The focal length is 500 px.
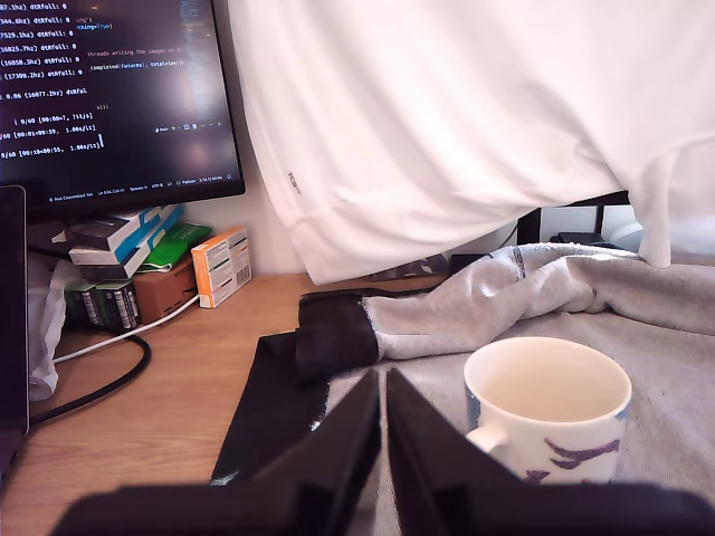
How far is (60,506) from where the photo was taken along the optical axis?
343mm

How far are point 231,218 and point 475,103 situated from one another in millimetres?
368

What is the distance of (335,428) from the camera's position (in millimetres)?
97

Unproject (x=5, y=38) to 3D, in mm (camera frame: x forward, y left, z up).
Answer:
(487, 345, 221)

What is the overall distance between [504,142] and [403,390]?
1.425 feet

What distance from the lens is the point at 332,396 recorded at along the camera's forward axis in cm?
42.6

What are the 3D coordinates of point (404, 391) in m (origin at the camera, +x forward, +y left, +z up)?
(0.115, -0.010, -0.029)

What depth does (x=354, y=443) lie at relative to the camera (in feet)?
0.301

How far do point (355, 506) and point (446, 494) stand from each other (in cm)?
3.0

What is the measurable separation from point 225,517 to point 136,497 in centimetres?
1.1

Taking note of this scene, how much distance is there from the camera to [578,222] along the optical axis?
641 mm

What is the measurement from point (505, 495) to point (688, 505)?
0.019 meters

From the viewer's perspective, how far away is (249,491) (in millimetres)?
57

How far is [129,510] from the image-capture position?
0.055m

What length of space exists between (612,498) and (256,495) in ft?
0.127

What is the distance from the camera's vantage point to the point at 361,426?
9.8 cm

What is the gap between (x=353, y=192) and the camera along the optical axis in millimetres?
554

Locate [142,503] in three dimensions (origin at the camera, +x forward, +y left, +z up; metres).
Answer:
(0.056, 0.024, -0.026)
